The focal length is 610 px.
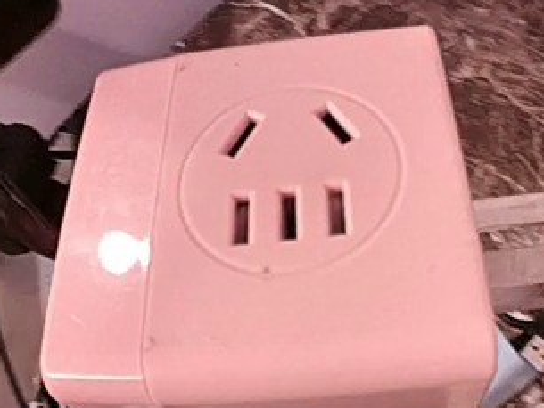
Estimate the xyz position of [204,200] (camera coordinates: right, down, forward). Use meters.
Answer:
(-0.009, 0.000, 0.084)

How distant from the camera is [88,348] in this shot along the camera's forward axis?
0.246ft

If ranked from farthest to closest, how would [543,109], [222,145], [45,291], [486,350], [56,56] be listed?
[56,56], [45,291], [543,109], [222,145], [486,350]

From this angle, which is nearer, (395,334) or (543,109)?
(395,334)

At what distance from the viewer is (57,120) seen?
0.68 m

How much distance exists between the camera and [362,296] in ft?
0.24

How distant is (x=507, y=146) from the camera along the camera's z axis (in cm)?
32.9

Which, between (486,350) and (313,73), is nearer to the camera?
(486,350)

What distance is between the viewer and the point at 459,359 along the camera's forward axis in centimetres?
6.7

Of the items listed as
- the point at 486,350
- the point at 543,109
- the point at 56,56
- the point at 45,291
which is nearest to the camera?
the point at 486,350

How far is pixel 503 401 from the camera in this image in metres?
0.26

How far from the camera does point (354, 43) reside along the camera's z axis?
0.312 feet

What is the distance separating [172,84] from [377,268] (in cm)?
4.7

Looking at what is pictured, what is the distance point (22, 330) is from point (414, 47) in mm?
556

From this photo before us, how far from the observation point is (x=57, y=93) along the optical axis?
660 millimetres

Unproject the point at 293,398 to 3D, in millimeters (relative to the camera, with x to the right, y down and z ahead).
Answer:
(2, 23, 71)

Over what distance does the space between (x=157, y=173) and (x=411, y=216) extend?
0.120 feet

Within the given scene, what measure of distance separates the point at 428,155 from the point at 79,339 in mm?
53

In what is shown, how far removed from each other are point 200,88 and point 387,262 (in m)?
0.04

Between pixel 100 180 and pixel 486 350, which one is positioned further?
pixel 100 180

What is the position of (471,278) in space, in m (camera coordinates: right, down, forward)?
(0.024, 0.009, 0.070)

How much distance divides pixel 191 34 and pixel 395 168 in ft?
1.82

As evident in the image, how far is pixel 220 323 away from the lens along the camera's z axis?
0.241 ft
